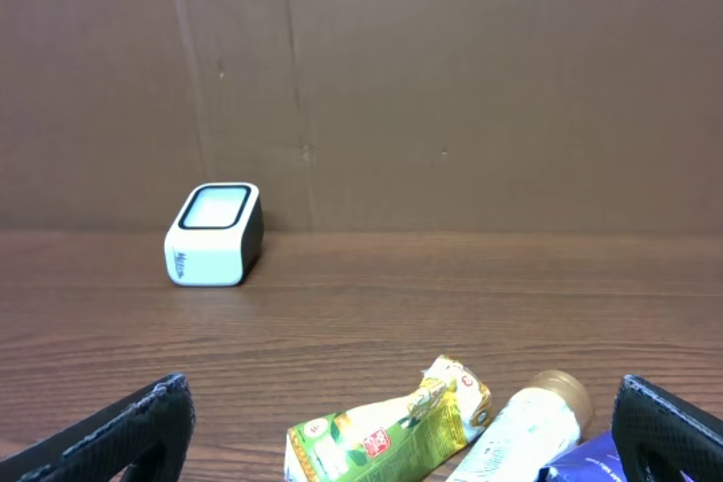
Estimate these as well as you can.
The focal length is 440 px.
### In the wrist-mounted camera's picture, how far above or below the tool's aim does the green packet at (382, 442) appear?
5.5 inches down

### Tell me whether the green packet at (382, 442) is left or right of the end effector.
Left

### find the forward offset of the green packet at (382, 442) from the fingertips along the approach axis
4.2 inches

